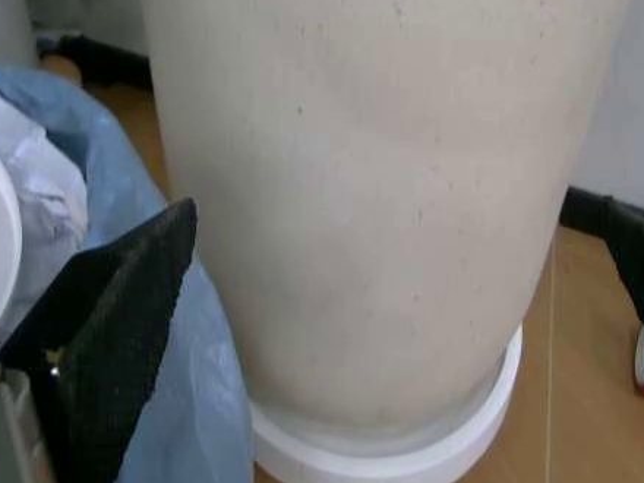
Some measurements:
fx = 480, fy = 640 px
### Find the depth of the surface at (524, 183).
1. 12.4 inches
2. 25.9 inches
1.

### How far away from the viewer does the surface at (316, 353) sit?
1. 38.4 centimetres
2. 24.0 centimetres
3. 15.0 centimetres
1.

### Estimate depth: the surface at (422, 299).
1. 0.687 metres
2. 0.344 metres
2.

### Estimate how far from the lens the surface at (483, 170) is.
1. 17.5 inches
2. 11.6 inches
2.

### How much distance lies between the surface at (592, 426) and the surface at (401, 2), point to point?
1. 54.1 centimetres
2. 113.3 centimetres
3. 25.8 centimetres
1.

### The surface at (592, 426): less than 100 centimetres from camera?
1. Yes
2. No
1.

